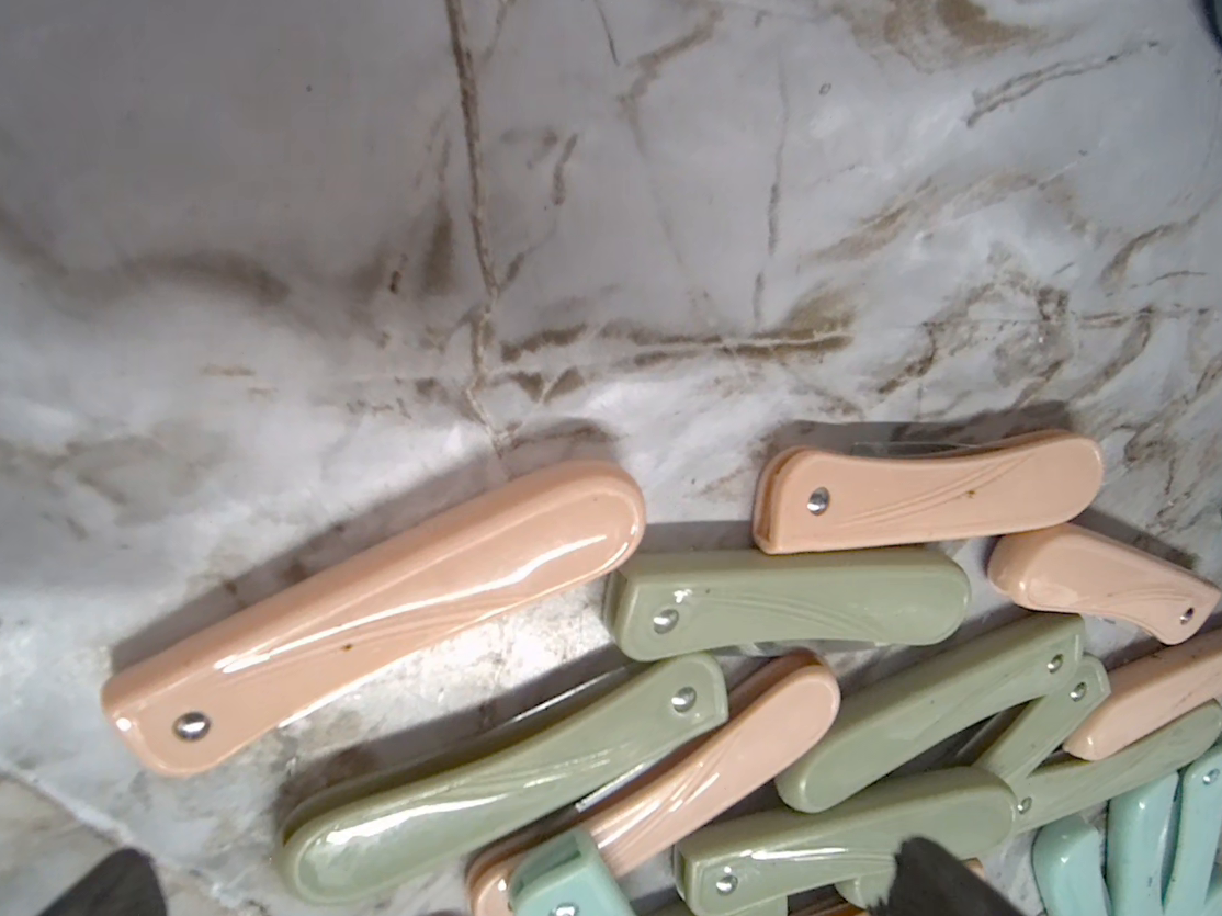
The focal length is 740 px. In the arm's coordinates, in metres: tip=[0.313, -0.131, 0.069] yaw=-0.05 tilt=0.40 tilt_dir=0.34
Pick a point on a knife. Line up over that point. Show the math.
Knife: pixel (547, 530)
Where the gripper would land: (417, 642)
Gap right in the picture ≈ 0.023 m
Gap up in the picture ≈ 0.024 m
Picture right, in the arm's axes = (cos(yaw), sin(yaw)) = (cos(-0.05), sin(-0.05)) = (0.999, -0.050)
Picture up, in the arm's axes = (-sin(yaw), cos(yaw)) = (0.050, 0.999)
Move = gap right × picture right + gap up × picture up = 0.023 × (0.999, -0.050) + 0.024 × (0.050, 0.999) = (0.024, 0.023) m
New position = tip + move = (0.313, -0.131) + (0.024, 0.023) = (0.337, -0.108) m
Distance to move = √(0.024² + 0.023²) = 0.033 m
Lined up to begin with (within 0.02 m)? 0.033 ≥ 0.02, so no
